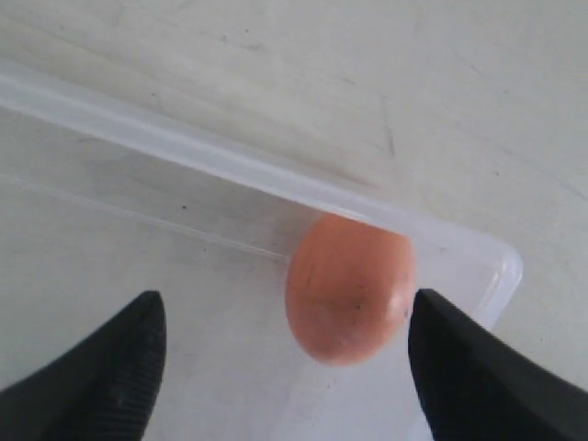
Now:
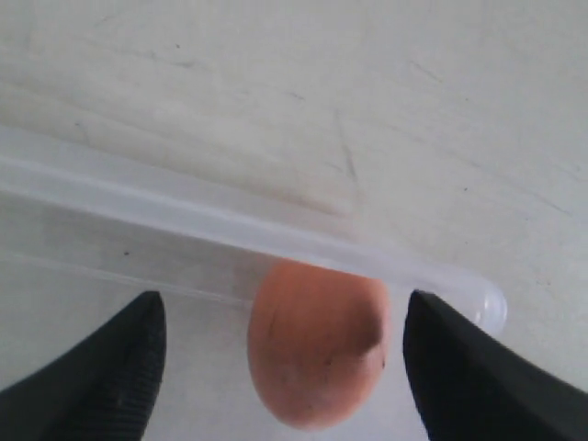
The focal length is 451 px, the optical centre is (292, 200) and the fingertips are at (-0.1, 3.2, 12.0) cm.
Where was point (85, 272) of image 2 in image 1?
[148, 220]
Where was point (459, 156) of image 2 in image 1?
[494, 143]
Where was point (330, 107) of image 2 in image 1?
[376, 92]
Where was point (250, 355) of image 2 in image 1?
[288, 300]
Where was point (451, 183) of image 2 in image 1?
[484, 167]
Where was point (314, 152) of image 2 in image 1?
[358, 131]
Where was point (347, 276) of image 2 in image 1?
[380, 232]
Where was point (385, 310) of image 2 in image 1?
[411, 266]
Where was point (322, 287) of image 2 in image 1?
[360, 243]
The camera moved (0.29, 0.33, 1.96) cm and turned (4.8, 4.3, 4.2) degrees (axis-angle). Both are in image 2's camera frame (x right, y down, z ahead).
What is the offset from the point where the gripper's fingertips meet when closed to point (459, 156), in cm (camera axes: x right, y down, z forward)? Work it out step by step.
Same point in image 1: (494, 143)
Lens distortion: small
With the camera's turn undone = (494, 143) rotated by (-4.8, -4.3, -4.2) degrees = (450, 169)
Shift in y = 169 − 156 = 13 px
Pixels from centre = 169 − 200 = -31 px
Depth = (focal length × move down − pixels from centre × move ahead) ÷ shift = (451 × 0.33 − (-31) × 1.96) ÷ 13 = (148.83 − (-60.76)) ÷ 13 = 209.59 ÷ 13 = 16.1 cm
Right of the camera = (x − centre x) × depth ÷ focal length = (459 − 292) × 16.1 ÷ 451 = 6.0 cm
Down from the camera = (y − centre y) × depth ÷ focal length = (156 − 200) × 16.1 ÷ 451 = -1.6 cm
Offset = (right, down, depth) − fingertips = (6.0, -1.6, 16.1) − (-0.1, 3.2, 12.0) = (6.1, -4.8, 4.1) cm
If I closed now, would that point be between the fingertips? no
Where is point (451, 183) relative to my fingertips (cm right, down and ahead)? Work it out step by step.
Same point in image 1: (484, 167)
Lens distortion: small
With the camera's turn undone = (484, 167) rotated by (-4.8, -4.3, -4.2) degrees = (443, 193)
Shift in y = 193 − 183 = 10 px
Pixels from centre = 193 − 200 = -7 px
Depth = (focal length × move down − pixels from centre × move ahead) ÷ shift = (451 × 0.33 − (-7) × 1.96) ÷ 10 = (148.83 − (-13.72)) ÷ 10 = 162.55 ÷ 10 = 16.3 cm
Right of the camera = (x − centre x) × depth ÷ focal length = (451 − 292) × 16.3 ÷ 451 = 5.7 cm
Down from the camera = (y − centre y) × depth ÷ focal length = (183 − 200) × 16.3 ÷ 451 = -0.6 cm
Offset = (right, down, depth) − fingertips = (5.7, -0.6, 16.3) − (-0.1, 3.2, 12.0) = (5.8, -3.8, 4.3) cm
If I closed now, would that point be between the fingertips? no
